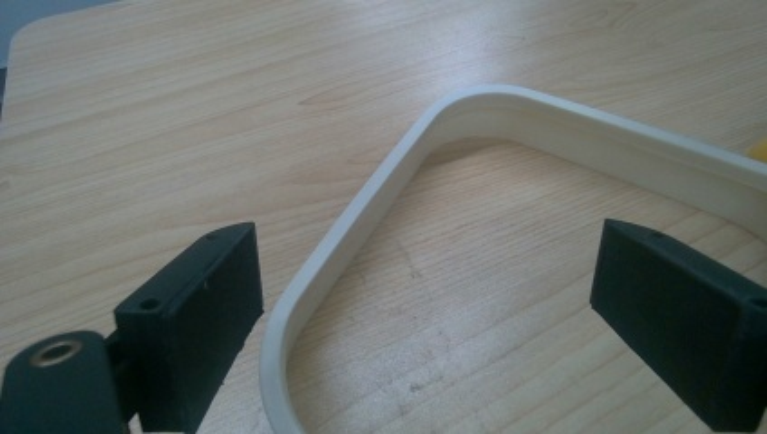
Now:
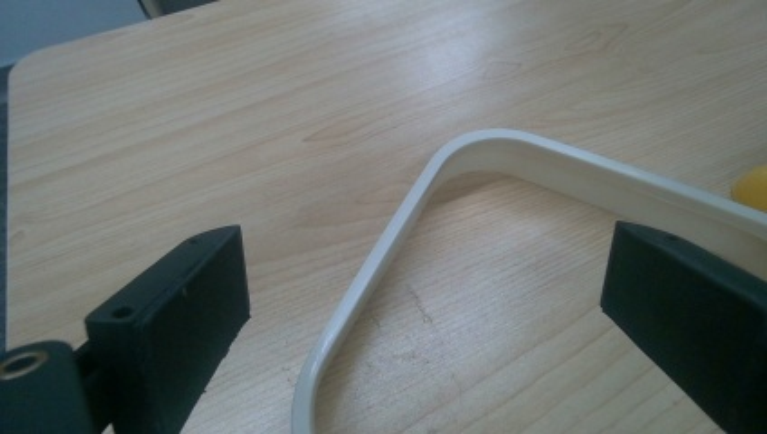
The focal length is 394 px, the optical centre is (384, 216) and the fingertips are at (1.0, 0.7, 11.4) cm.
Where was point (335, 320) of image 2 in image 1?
[307, 271]
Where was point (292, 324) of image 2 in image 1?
[273, 277]
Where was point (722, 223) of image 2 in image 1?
[735, 181]
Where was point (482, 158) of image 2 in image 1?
[479, 120]
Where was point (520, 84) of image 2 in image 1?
[523, 56]
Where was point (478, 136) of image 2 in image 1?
[472, 91]
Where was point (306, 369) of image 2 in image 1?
[275, 319]
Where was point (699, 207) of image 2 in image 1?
[709, 163]
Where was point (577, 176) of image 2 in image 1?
[579, 136]
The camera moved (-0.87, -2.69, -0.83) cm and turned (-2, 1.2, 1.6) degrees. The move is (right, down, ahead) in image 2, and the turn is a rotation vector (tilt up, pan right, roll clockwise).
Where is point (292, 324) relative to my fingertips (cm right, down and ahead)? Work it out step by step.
Same point in image 1: (273, 277)
Lens distortion: small
Without the rotation = (273, 277) rotated by (2, -1.2, -1.6) degrees = (266, 267)
Parallax in y = 267 - 324 = -57 px
Pixels from centre = 267 - 216 = 51 px
Depth = (focal length × move down - pixels from centre × move ahead) / parallax = (394 × (-2.69) - 51 × (-0.83)) / (-57) = (-1059.86 - (-42.33)) / (-57) = -1017.53 / (-57) = 17.9 cm
Right of the camera = (x - centre x) × depth / focal length = (292 - 384) × 17.9 / 394 = -4.2 cm
Down from the camera = (y - centre y) × depth / focal length = (324 - 216) × 17.9 / 394 = 4.9 cm
From the fingertips = (right, down, depth) - fingertips = (-4.2, 4.9, 17.9) - (1.0, 0.7, 11.4) = (-5.2, 4.2, 6.5) cm
Between the fingers? no
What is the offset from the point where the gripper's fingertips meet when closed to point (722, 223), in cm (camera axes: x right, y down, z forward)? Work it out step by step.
Same point in image 1: (735, 181)
Lens distortion: small
Without the rotation = (735, 181) rotated by (2, -1.2, -1.6) degrees = (721, 158)
Parallax in y = 158 - 223 = -65 px
Pixels from centre = 158 - 216 = -58 px
Depth = (focal length × move down - pixels from centre × move ahead) / parallax = (394 × (-2.69) - (-58) × (-0.83)) / (-65) = (-1059.86 - 48.14) / (-65) = -1108 / (-65) = 17.0 cm
Right of the camera = (x - centre x) × depth / focal length = (722 - 384) × 17.0 / 394 = 14.6 cm
Down from the camera = (y - centre y) × depth / focal length = (223 - 216) × 17.0 / 394 = 0.3 cm
From the fingertips = (right, down, depth) - fingertips = (14.6, 0.3, 17.0) - (1.0, 0.7, 11.4) = (13.6, -0.4, 5.6) cm
Between the fingers? no
